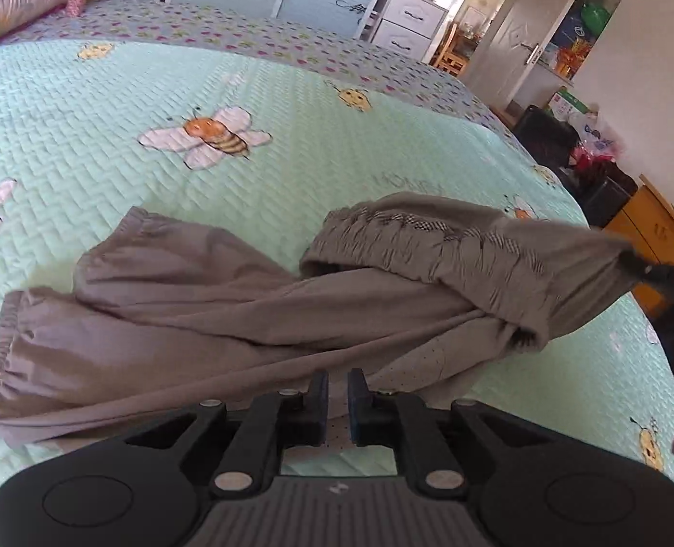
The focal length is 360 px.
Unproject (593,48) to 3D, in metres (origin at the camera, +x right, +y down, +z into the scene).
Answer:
(1.787, -1.612, 1.644)

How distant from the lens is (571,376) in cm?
37.6

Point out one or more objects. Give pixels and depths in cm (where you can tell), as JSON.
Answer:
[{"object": "green bee quilt", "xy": [102, 123], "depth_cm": 37.0}, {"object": "wooden cabinet", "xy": [666, 248]}]

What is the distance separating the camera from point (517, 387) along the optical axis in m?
0.327

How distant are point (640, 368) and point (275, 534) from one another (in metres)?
0.713

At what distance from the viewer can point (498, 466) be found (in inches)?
2.37

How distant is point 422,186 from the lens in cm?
53.4

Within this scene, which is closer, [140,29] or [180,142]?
[180,142]

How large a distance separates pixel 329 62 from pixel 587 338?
2.927 feet

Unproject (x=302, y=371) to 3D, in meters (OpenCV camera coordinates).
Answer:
(-0.023, 0.065, 0.232)

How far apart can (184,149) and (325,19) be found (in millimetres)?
2087

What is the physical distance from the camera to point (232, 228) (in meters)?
0.333

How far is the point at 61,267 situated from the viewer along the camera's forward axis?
23.5 cm

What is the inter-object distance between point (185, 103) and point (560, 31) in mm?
2723

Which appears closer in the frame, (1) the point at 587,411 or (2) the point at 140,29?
(1) the point at 587,411

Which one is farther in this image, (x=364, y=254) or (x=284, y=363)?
(x=364, y=254)

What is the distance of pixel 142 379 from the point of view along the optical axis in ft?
0.656

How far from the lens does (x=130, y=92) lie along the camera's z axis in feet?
1.447
